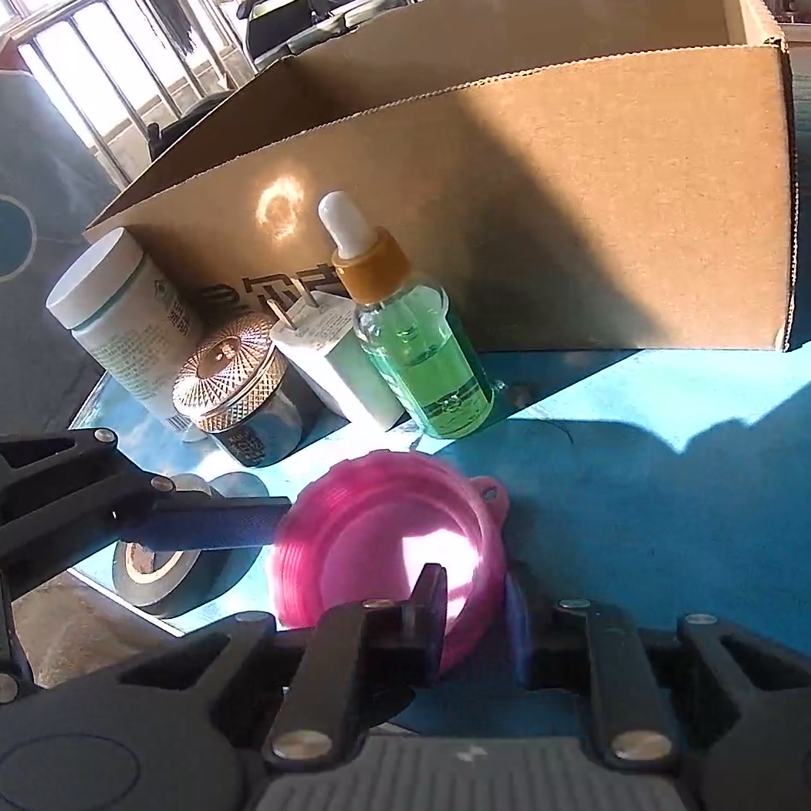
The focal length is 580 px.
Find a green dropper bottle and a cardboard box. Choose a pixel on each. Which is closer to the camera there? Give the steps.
Green dropper bottle: at (401, 323), depth ≈ 17.4 cm
Cardboard box: at (572, 145), depth ≈ 14.2 cm
Depths: 14.2 < 17.4
Closer to the camera: cardboard box
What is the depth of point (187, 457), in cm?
27.3
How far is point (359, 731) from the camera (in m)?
0.060
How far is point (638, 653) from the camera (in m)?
0.078
